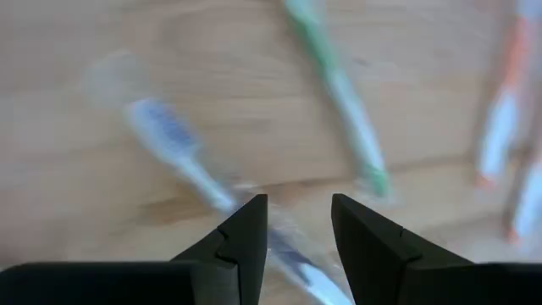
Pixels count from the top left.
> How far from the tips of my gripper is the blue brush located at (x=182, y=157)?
It measures 0.062 metres.
